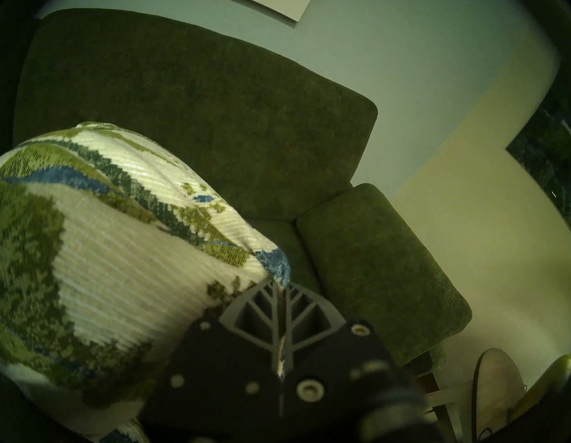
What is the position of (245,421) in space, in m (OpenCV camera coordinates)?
(-0.009, 0.045, 0.043)

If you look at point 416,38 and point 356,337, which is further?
point 416,38

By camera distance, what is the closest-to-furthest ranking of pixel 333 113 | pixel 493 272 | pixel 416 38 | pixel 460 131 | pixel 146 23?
pixel 146 23, pixel 333 113, pixel 416 38, pixel 493 272, pixel 460 131

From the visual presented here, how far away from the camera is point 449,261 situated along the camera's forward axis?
1253mm

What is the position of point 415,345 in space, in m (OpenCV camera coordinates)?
(0.274, 0.262, 0.421)

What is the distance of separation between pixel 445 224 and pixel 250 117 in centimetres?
136.9

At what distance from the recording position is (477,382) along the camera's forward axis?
51.1 cm

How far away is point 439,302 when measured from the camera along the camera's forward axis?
438mm

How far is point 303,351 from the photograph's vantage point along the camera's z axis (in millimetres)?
71

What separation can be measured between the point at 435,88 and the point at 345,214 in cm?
97.5

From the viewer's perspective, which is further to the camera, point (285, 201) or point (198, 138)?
point (285, 201)

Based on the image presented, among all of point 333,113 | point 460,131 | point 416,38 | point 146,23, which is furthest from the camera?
point 460,131

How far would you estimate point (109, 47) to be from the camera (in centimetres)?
33.6

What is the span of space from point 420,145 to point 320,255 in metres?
1.163

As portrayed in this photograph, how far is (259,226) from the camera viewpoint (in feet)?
2.236

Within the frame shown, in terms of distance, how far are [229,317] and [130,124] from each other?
20.38 inches

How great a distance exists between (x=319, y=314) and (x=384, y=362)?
0.036m

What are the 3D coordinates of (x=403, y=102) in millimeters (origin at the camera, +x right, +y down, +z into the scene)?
(600, -604, 1035)

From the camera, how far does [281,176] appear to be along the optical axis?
2.039ft

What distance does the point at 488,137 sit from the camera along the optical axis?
106.9cm

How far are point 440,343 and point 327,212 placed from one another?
1.583 ft

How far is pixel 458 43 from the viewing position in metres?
0.804

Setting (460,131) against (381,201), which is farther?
(460,131)
